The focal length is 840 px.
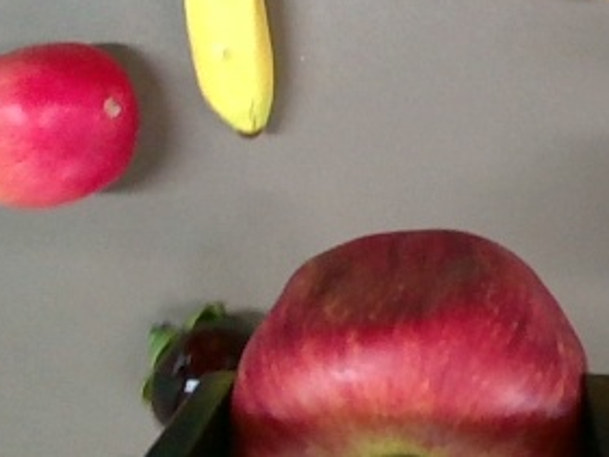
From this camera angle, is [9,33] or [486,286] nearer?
[486,286]

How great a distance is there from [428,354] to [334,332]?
0.62 inches

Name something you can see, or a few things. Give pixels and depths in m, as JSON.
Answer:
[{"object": "apple", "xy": [404, 427], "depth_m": 0.136}]

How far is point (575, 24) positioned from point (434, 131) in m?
0.084

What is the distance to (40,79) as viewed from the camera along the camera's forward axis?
1.231 feet

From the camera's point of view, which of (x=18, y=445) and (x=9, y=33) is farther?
(x=18, y=445)

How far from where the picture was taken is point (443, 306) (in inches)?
5.56

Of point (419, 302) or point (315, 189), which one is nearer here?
point (419, 302)

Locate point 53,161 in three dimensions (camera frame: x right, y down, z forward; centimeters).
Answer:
(-10.5, -3.0, 38.3)

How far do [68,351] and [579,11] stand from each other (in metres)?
0.319

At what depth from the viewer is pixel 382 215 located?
0.421 meters

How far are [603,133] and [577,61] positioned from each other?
0.037 m

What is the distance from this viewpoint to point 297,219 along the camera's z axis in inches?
17.02

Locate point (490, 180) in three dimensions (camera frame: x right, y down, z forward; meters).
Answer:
(0.091, -0.023, 0.403)

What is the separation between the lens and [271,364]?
0.476 ft

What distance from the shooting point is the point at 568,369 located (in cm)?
14.4

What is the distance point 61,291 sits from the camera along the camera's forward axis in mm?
474

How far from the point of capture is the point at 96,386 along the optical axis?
0.487 metres
